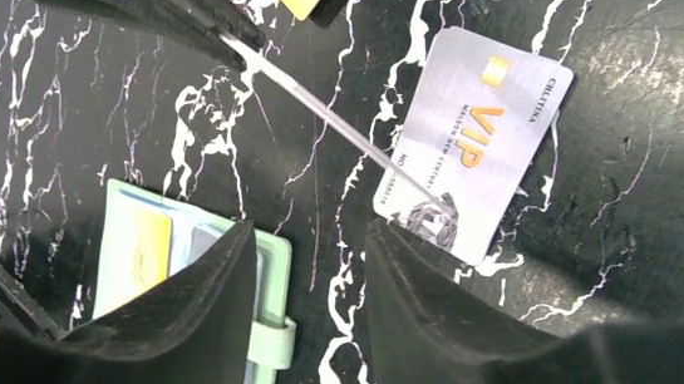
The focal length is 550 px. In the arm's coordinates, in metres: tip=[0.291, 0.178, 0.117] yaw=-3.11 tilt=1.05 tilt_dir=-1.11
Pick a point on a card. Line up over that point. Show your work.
Card: at (490, 92)
Going straight down, the gripper lands at: (444, 211)
Error right in the image ≈ 0.021 m
Error up in the image ≈ 0.047 m
Image right, in the arm's axes = (cos(yaw), sin(yaw)) = (cos(-3.11), sin(-3.11)) = (-1.000, -0.032)
Image up, in the arm's axes = (-sin(yaw), cos(yaw)) = (0.032, -1.000)
Move = error right · image right + error up · image up = 0.021 · (-1.000, -0.032) + 0.047 · (0.032, -1.000) = (-0.019, -0.048) m
New position = tip + move = (0.291, 0.178) + (-0.019, -0.048) = (0.272, 0.130) m
Length of the move = √((-0.019)² + (-0.048)²) = 0.052 m
Lined up before the move (within 0.02 m)? 0.052 ≥ 0.02, so no
